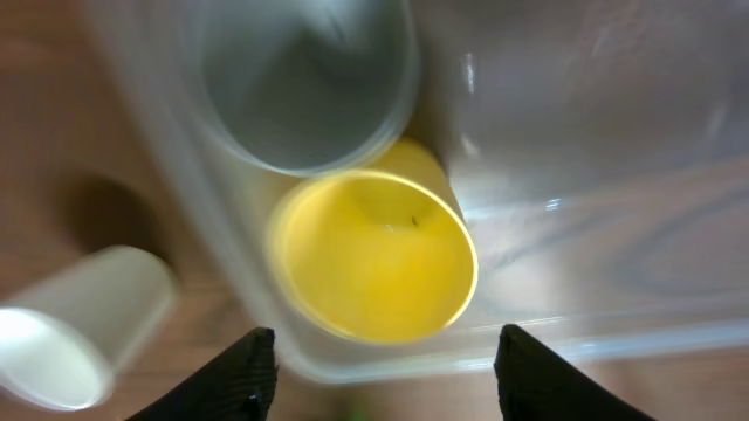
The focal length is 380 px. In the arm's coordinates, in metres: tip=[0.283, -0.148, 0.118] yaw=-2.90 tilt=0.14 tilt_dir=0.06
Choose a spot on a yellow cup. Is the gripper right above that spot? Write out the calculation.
Yellow cup: pixel (372, 253)
Spot straight below the gripper: (410, 174)
Gap right in the picture ≈ -0.017 m
Gap up in the picture ≈ -0.036 m
Picture right, in the arm's axes = (cos(yaw), sin(yaw)) = (cos(-2.90), sin(-2.90)) = (-0.971, -0.239)
Picture up, in the arm's axes = (-sin(yaw), cos(yaw)) = (0.239, -0.971)
Move = gap right · picture right + gap up · picture up = -0.017 · (-0.971, -0.239) + (-0.036) · (0.239, -0.971) = (0.008, 0.039) m
Goal = tip + move = (0.283, -0.148) + (0.008, 0.039) = (0.291, -0.109) m
Distance to move = √(0.008² + 0.039²) = 0.040 m
Lined up (within 0.02 m)? 0.040 ≥ 0.02, so no
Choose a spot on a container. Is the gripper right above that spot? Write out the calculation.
Container: pixel (583, 128)
Spot straight below the gripper: (410, 174)
Gap right in the picture ≈ 0.085 m
Gap up in the picture ≈ 0.030 m
Picture right, in the arm's axes = (cos(yaw), sin(yaw)) = (cos(-2.90), sin(-2.90)) = (-0.971, -0.239)
Picture up, in the arm's axes = (-sin(yaw), cos(yaw)) = (0.239, -0.971)
Move = gap right · picture right + gap up · picture up = 0.085 · (-0.971, -0.239) + 0.030 · (0.239, -0.971) = (-0.075, -0.049) m
Goal = tip + move = (0.283, -0.148) + (-0.075, -0.049) = (0.208, -0.197) m
Distance to move = √((-0.075)² + (-0.049)²) = 0.090 m
Lined up (within 0.02 m)? 0.090 ≥ 0.02, so no
